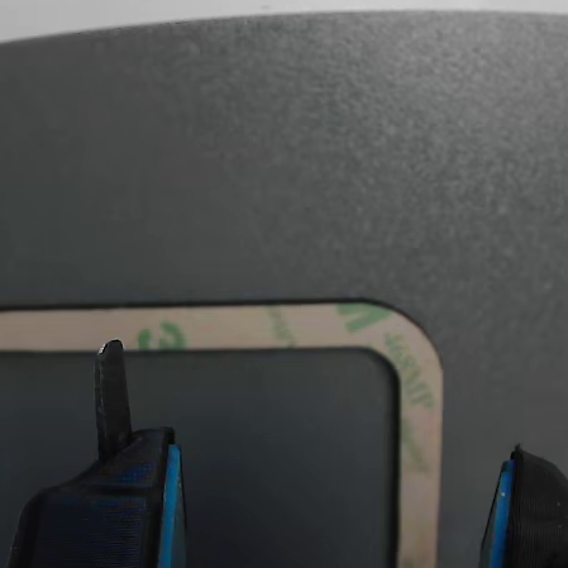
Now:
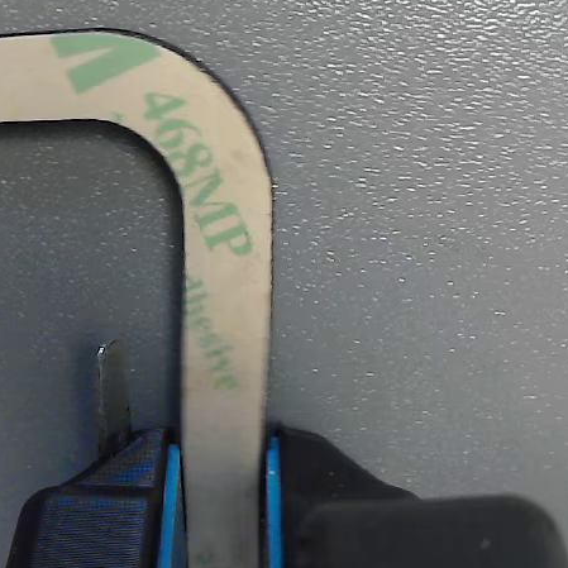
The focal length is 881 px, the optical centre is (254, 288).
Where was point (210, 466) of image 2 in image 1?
[408, 516]
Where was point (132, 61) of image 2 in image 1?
[377, 316]
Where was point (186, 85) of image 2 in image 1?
[404, 327]
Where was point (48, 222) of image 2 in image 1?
[326, 395]
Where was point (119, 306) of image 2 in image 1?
[362, 436]
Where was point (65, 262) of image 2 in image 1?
[334, 415]
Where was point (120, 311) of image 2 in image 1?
[362, 439]
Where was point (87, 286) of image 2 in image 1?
[345, 427]
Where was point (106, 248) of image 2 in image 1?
[356, 407]
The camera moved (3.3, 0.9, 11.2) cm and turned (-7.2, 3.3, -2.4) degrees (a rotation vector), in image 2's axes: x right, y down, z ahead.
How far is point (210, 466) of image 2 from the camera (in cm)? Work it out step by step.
In image 1: (408, 516)
Lens distortion: too large to triangulate
Depth ≈ 12.5 cm
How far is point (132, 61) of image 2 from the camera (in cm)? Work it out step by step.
In image 1: (377, 316)
Lens distortion: too large to triangulate
Depth ≈ 10.2 cm
